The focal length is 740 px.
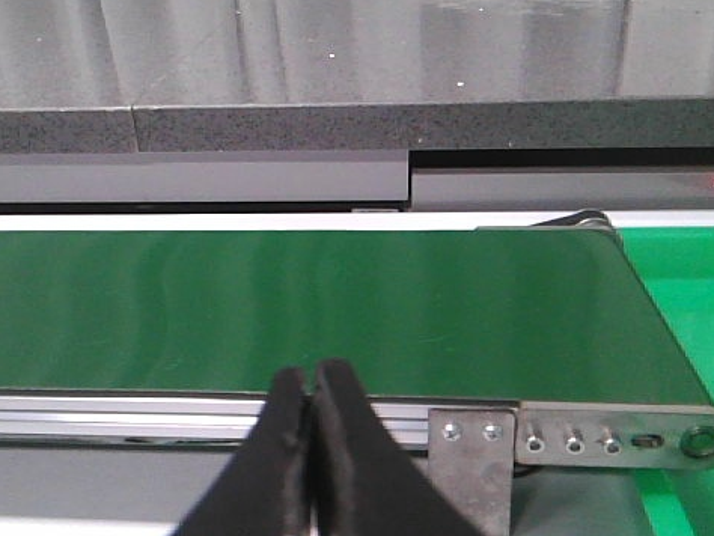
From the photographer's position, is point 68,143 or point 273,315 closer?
point 273,315

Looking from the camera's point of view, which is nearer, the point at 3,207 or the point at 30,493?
the point at 30,493

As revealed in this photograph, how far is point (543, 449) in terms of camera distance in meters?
0.300

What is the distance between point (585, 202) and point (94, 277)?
0.403 m

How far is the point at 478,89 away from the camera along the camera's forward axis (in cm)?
59.7

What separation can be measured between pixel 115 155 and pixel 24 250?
20.3 cm

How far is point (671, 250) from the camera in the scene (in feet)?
1.655

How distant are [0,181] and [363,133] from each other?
1.035 feet

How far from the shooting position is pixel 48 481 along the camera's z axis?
1.186ft

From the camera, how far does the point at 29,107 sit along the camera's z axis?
585 millimetres

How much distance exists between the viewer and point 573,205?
62.1 cm

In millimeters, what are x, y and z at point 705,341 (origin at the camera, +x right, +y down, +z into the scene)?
(200, 41, 450)

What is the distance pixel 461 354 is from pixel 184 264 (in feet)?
0.532

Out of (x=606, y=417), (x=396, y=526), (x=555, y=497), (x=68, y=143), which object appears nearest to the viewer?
(x=396, y=526)

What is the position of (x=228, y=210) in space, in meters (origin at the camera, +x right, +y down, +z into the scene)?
(-0.111, -0.050, 0.633)

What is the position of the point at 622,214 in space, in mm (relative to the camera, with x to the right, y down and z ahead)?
(210, -43, 606)

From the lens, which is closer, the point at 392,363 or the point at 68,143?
the point at 392,363

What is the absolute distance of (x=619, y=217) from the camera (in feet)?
1.964

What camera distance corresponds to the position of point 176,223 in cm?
61.1

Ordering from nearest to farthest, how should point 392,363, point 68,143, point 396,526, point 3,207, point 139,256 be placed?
point 396,526
point 392,363
point 139,256
point 68,143
point 3,207

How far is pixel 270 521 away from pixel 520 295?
308 mm

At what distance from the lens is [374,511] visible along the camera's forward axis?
7.6 cm

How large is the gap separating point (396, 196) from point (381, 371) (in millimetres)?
322
